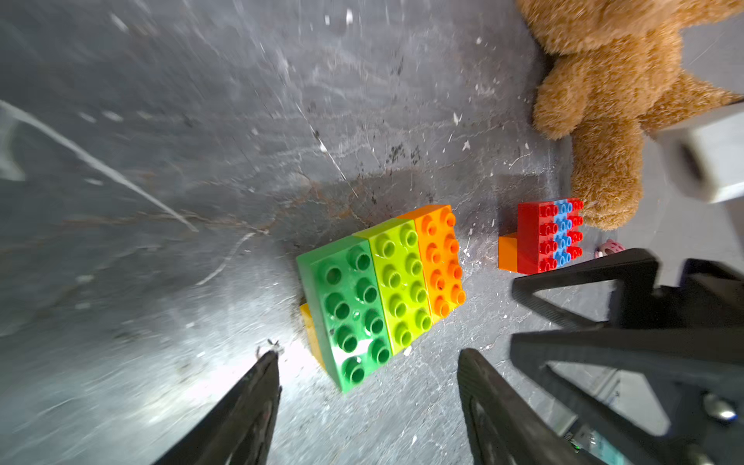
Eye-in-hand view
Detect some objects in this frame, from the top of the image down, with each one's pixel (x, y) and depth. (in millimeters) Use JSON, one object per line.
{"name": "brown teddy bear", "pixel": [617, 75], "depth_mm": 272}
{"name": "green yellow orange toy block", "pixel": [438, 246], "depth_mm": 156}
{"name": "green yellow orange toy block", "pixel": [398, 266], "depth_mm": 140}
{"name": "green yellow orange toy block", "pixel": [339, 280], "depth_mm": 120}

